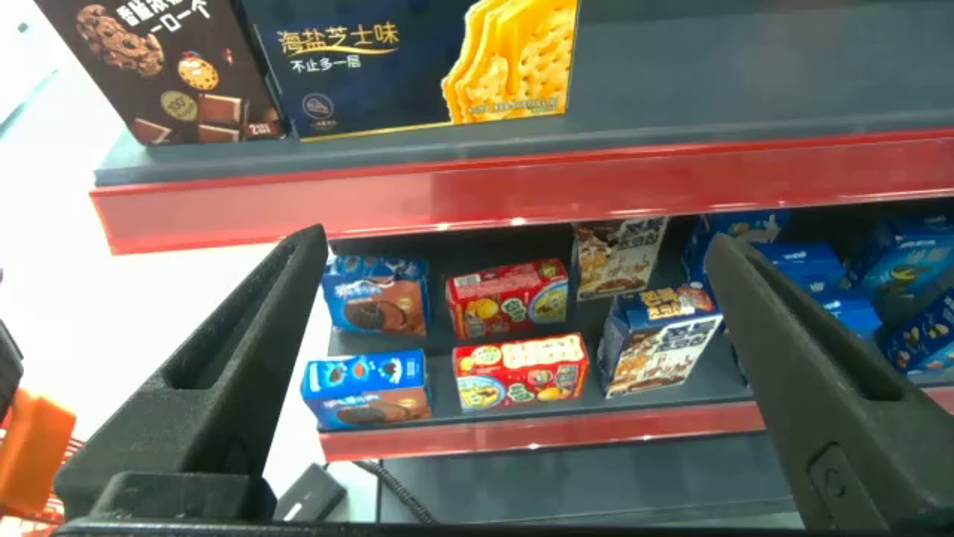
Figure out the length of the blue box near (362, 388). Measure in centimetres. -> 12.0
The blue box near (362, 388) is how far from the camera? Measure in centimetres. -> 48.0
